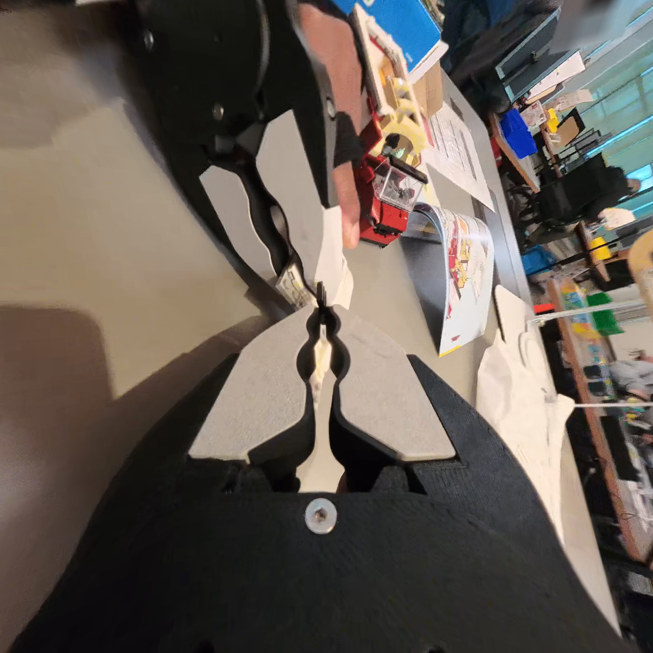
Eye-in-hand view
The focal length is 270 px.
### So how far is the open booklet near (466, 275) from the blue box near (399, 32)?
34.5 centimetres

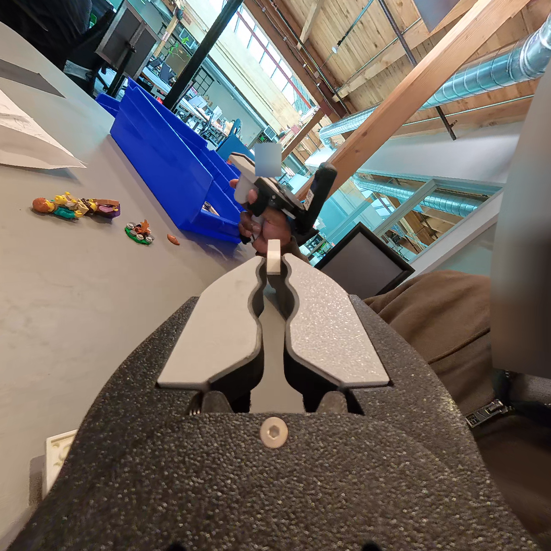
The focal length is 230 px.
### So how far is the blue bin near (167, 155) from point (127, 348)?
32.5 centimetres

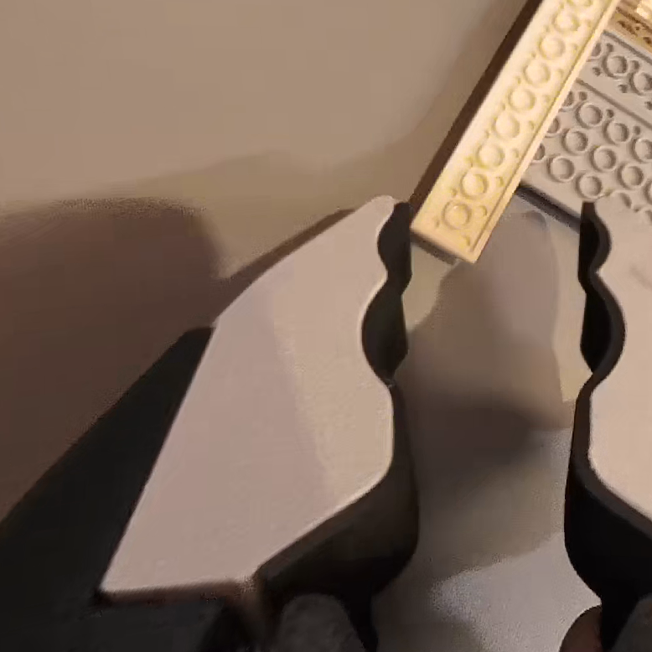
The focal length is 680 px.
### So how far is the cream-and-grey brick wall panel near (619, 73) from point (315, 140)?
7.7 centimetres

